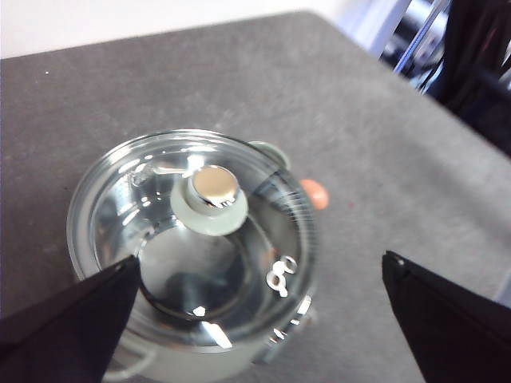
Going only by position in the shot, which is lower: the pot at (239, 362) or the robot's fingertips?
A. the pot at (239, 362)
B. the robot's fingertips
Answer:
A. the pot at (239, 362)
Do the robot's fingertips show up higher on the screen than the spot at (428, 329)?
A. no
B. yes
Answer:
B. yes
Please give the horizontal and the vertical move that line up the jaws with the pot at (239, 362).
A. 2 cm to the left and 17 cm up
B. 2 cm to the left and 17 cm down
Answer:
B. 2 cm to the left and 17 cm down
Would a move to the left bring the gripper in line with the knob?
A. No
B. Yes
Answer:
B. Yes
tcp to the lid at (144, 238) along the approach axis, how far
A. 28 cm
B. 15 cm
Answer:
A. 28 cm
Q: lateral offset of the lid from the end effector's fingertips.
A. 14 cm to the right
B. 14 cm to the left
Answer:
B. 14 cm to the left
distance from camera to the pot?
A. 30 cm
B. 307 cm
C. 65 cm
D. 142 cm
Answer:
A. 30 cm
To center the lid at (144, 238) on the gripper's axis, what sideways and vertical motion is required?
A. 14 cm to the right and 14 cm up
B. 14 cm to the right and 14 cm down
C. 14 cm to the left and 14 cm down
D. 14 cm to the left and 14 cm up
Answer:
C. 14 cm to the left and 14 cm down
